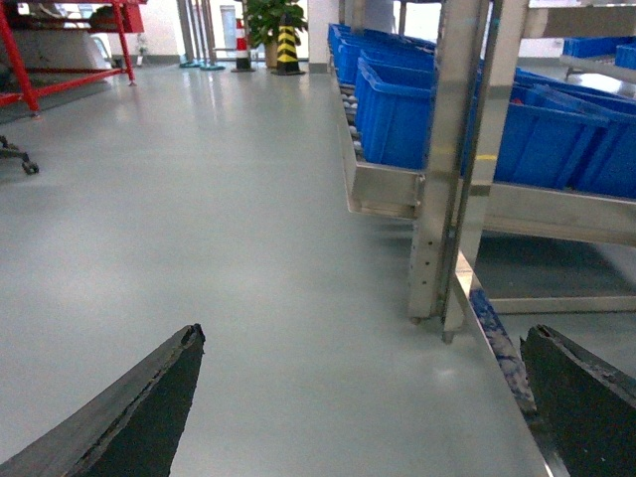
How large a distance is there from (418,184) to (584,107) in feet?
1.399

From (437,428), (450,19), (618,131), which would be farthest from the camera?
(618,131)

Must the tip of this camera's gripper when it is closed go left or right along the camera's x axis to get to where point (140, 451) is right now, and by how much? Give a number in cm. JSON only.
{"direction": "left", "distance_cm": 4.5}

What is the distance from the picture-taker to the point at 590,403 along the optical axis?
0.252 ft

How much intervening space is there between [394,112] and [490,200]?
0.892 ft

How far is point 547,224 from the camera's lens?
862mm

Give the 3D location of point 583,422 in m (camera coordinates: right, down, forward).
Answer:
(0.052, 0.036, 0.079)

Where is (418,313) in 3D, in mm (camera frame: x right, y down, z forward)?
(215, 156, 915)

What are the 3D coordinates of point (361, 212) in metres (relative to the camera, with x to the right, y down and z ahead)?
(0.076, -0.072, 0.847)

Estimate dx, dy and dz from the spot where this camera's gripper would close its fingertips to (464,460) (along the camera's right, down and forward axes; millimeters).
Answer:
(222, 334, 553)

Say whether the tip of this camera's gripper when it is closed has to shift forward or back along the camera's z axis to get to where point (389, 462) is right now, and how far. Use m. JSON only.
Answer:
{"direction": "forward", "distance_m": 0.550}

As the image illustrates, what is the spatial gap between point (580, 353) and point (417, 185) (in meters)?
0.729

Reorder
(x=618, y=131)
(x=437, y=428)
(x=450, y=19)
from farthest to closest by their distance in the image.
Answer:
(x=618, y=131), (x=437, y=428), (x=450, y=19)

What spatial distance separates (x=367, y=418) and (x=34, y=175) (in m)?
1.820

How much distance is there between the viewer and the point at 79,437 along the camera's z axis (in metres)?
0.066

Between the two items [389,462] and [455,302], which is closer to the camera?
[389,462]

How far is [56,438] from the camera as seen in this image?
2.60 inches

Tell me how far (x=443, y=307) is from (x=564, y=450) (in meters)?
0.832

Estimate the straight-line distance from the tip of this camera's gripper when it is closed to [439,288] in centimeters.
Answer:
81.4

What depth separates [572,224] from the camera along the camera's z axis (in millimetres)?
863

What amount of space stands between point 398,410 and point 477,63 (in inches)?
24.28

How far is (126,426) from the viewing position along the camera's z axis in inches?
2.82

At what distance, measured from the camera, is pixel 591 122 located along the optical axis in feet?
2.572

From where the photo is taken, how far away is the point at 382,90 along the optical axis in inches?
29.63

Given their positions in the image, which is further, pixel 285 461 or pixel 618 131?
pixel 618 131

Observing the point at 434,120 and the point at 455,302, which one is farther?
the point at 455,302

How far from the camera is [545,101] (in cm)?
98.9
